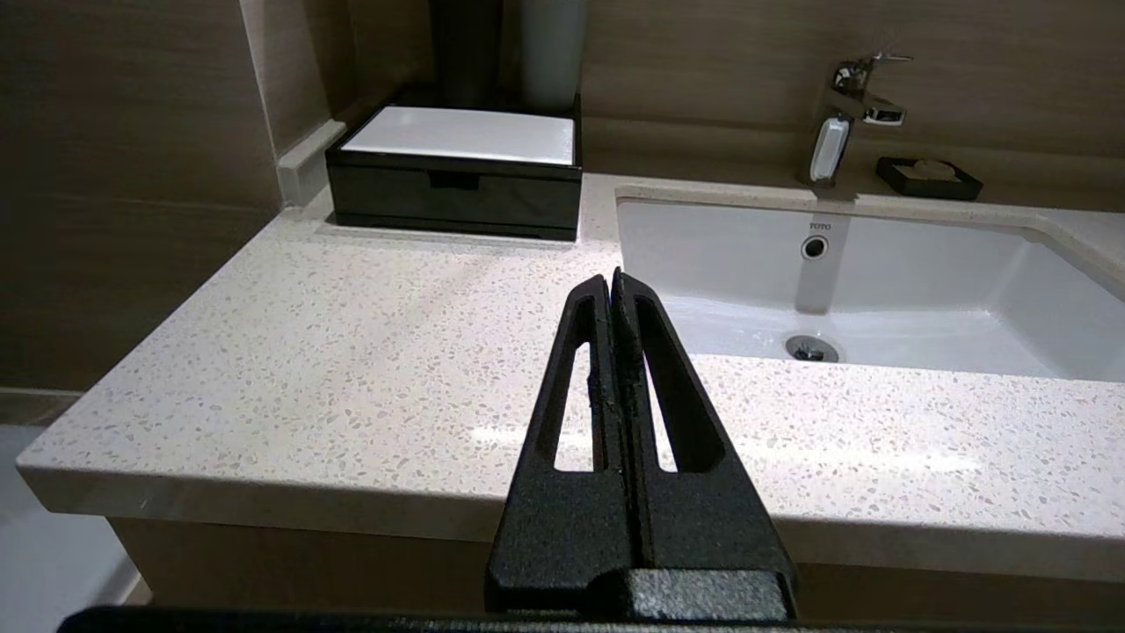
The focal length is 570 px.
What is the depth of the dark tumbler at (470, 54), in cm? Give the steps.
Actual size ≈ 6.7 cm
Edge pixels: (434, 54), (499, 54)
Size in the image = 499 - 434 = 65 px
Distance = focal length * actual size / size in the image = 570 * 6.7 / 65 = 58.8 cm
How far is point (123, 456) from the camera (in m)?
0.29
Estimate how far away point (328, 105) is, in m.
0.61
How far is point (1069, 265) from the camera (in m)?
0.59
